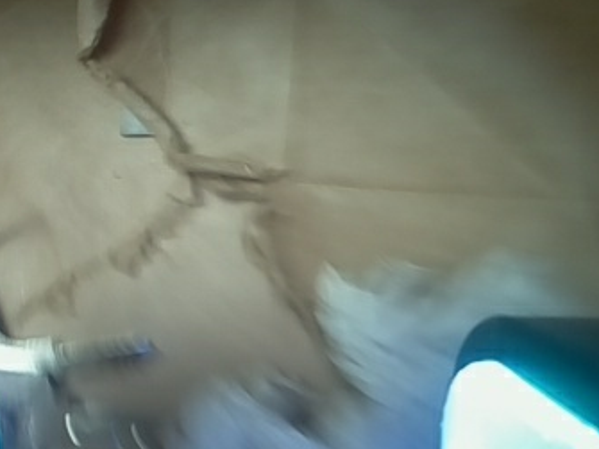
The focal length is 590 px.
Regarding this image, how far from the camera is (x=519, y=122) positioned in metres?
0.127

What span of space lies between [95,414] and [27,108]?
0.070 metres

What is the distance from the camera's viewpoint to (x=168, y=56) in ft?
0.424

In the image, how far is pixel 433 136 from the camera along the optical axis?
128 millimetres

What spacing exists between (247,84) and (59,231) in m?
0.053

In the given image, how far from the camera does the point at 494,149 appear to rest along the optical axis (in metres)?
0.128

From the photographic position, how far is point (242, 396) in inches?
4.71

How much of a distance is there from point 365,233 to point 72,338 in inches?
2.56

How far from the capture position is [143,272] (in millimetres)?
123

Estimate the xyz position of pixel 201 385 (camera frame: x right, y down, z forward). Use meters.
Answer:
(-0.019, 0.033, 0.120)

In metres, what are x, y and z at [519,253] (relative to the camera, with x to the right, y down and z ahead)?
(0.043, 0.006, 0.124)

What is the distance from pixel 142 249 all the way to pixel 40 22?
62 millimetres

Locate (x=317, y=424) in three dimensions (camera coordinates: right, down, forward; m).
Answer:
(0.004, 0.039, 0.119)

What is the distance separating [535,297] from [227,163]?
2.62 inches

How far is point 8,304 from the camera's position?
0.121m

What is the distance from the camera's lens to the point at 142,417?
0.118 metres

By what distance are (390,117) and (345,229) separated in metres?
0.026

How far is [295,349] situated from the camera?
12.1cm
